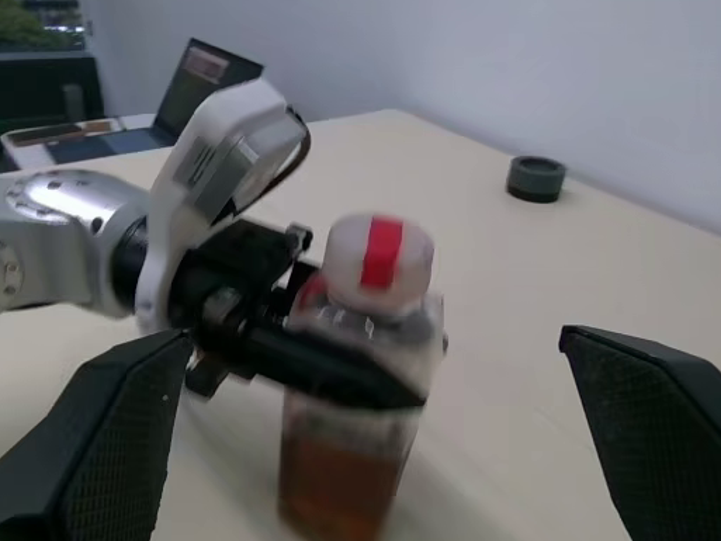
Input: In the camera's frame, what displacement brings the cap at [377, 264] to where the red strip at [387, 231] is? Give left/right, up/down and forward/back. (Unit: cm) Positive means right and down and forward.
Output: [0.5, -1.3, 1.0]
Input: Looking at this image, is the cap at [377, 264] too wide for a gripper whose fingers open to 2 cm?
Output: yes
